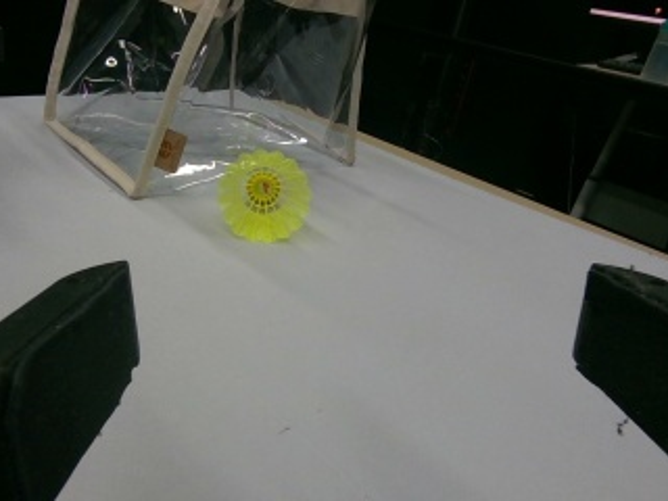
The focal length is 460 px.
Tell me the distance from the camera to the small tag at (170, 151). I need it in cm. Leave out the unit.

34.7

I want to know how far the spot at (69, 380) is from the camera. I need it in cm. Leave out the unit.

6.2

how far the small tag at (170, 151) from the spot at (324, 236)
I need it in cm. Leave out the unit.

13.7

